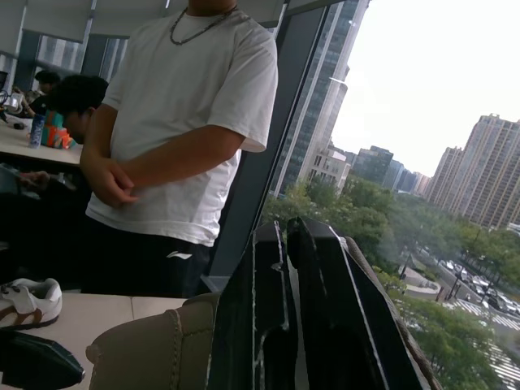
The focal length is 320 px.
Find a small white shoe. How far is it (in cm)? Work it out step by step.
Pixel: (29, 304)
Edges: (31, 280), (31, 327)
Size in the image = 327 − 280 = 47 px
True size ≈ 6.9 cm
Distance from the camera = focal length × true size / size in the image = 320 × 6.9 / 47 = 47.0 cm
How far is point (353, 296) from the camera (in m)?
0.064
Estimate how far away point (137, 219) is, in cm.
79.9
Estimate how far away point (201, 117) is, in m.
0.774
